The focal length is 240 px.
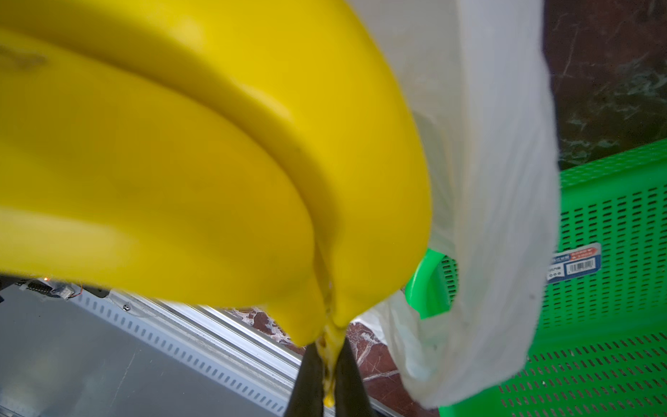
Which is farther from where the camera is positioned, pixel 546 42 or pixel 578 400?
pixel 578 400

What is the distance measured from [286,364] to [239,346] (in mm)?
75

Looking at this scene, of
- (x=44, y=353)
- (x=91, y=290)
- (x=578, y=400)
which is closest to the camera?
(x=578, y=400)

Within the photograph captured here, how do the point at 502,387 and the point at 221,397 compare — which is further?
the point at 221,397

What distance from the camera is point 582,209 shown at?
245mm

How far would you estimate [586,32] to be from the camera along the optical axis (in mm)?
198

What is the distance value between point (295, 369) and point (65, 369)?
1.339ft

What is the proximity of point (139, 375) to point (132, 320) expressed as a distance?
113 millimetres

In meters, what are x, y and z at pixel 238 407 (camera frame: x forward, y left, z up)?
(0.400, 0.160, -0.313)

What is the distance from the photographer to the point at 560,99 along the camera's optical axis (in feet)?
0.71

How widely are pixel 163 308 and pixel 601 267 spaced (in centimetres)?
53.7

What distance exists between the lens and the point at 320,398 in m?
0.07

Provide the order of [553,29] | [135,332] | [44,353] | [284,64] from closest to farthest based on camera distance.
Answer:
[284,64] → [553,29] → [135,332] → [44,353]

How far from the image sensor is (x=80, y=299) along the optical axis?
339 mm

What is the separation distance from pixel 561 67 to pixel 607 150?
88 mm

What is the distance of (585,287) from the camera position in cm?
27.4

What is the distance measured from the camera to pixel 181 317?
34.1cm

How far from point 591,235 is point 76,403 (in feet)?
2.70

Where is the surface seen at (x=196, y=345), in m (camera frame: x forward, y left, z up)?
(0.357, 0.206, -0.192)

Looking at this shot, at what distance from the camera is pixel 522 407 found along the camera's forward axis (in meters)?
0.27

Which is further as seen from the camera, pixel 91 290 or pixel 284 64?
pixel 91 290

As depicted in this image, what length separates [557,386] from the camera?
27.1 centimetres

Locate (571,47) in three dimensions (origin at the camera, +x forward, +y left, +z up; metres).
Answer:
(0.202, -0.193, 0.122)
